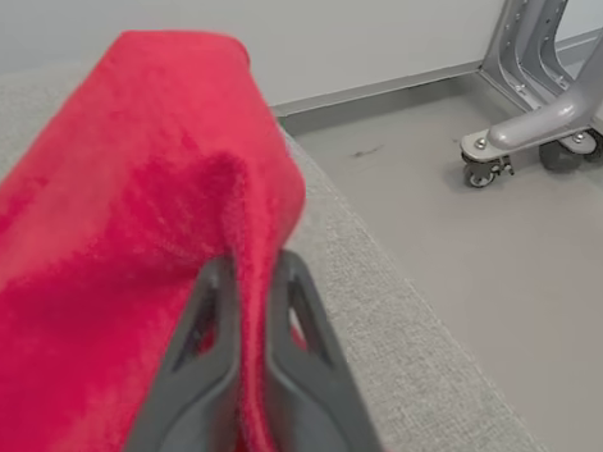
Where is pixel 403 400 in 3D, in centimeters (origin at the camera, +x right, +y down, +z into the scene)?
(3.5, 6.1, 23.4)

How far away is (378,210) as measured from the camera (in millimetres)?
780

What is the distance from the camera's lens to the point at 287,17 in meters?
0.70

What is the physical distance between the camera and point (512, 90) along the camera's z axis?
0.92 metres

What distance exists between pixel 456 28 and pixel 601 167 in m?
0.26

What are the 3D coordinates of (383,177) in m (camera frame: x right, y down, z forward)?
(0.100, -0.061, 0.812)

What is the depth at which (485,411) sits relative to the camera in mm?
238

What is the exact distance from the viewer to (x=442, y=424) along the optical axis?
23.2cm

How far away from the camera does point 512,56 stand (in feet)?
3.02

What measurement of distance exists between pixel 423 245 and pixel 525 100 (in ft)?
0.98

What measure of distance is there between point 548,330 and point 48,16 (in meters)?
0.60

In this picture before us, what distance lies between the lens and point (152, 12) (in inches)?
24.29

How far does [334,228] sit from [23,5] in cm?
42.6

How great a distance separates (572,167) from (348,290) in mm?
687

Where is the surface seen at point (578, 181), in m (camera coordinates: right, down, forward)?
(0.351, -0.058, 0.848)

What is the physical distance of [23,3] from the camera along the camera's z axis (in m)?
0.55

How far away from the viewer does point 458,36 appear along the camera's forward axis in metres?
0.86
